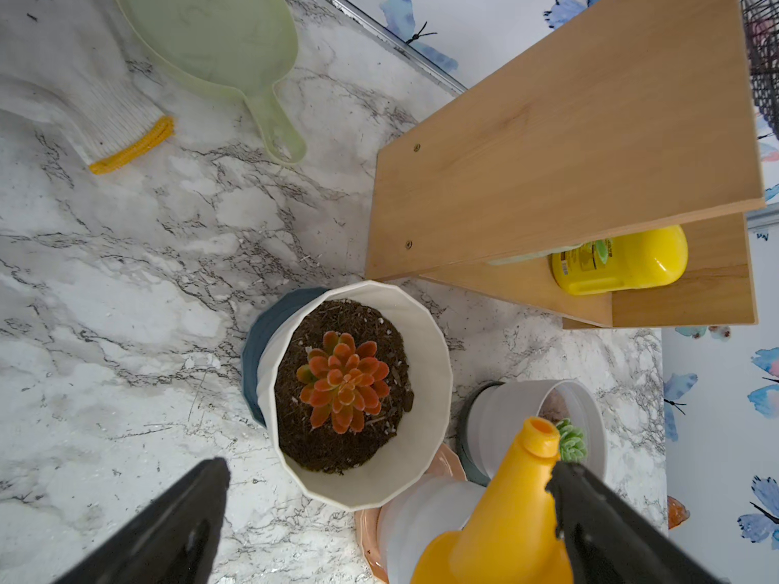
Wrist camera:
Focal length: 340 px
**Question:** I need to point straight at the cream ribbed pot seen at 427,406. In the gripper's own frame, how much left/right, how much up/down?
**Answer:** right: 0.03 m / down: 0.12 m

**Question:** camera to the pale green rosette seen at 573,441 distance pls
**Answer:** about 0.35 m

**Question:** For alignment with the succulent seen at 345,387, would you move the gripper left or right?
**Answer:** left

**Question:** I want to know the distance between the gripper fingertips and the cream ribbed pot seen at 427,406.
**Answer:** about 0.19 m

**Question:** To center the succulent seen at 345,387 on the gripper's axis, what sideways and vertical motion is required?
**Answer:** left: 0.03 m / down: 0.08 m

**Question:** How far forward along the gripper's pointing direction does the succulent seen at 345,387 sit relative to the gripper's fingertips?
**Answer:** about 0.12 m

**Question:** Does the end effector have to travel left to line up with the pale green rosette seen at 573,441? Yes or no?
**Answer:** no

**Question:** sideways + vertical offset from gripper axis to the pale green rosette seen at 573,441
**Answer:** right: 0.19 m / down: 0.21 m

